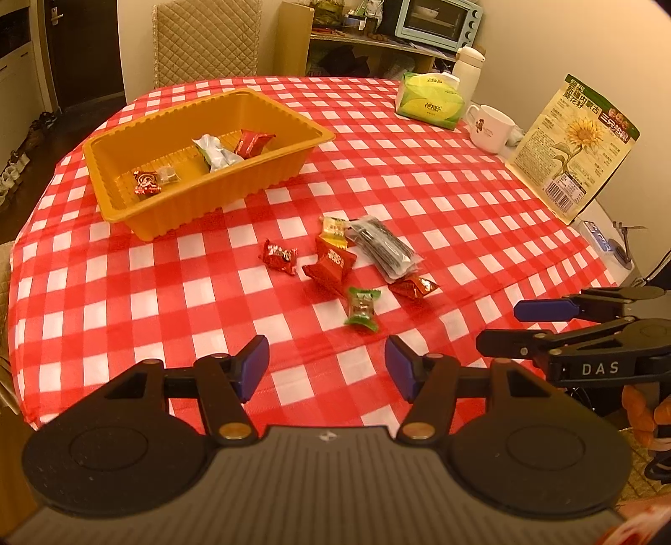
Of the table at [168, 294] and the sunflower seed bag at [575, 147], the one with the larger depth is the sunflower seed bag.
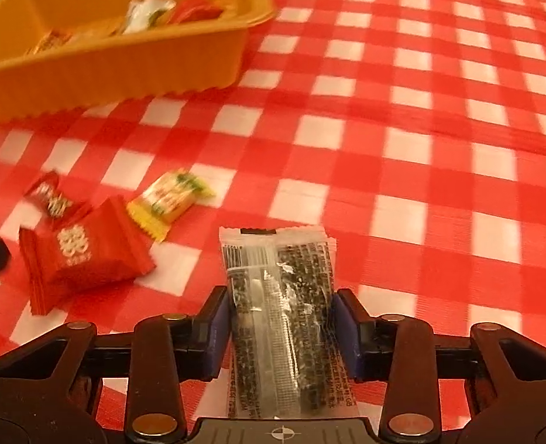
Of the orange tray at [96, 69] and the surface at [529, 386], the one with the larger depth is the orange tray at [96, 69].
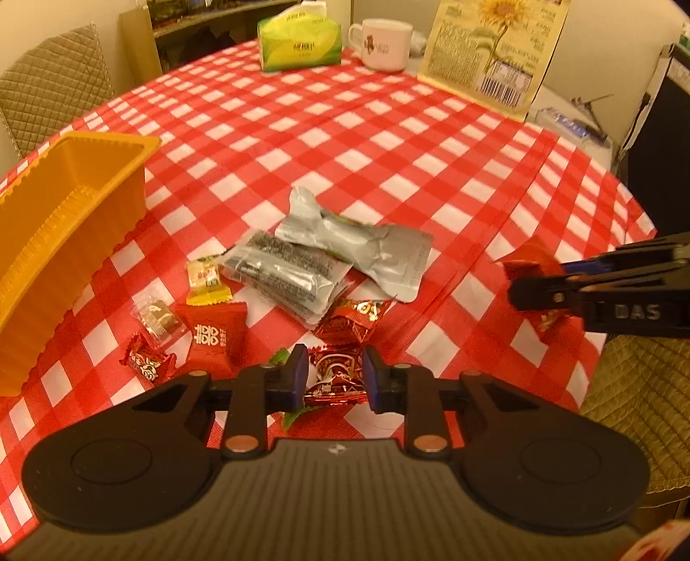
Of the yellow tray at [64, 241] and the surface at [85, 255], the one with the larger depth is the surface at [85, 255].
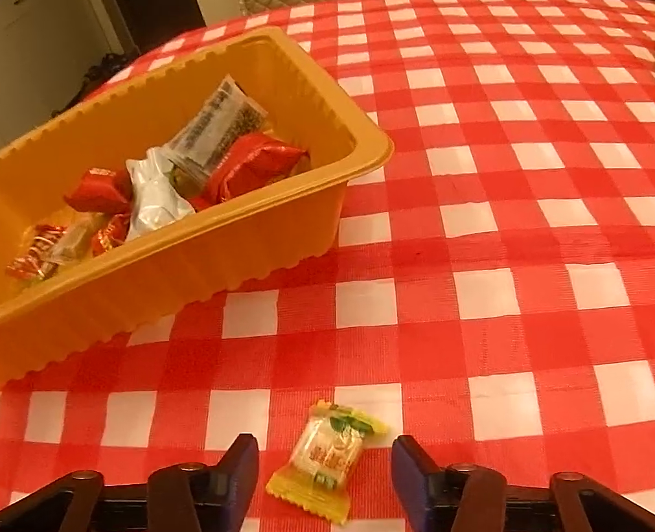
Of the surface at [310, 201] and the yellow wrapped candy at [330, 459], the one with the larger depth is the surface at [310, 201].
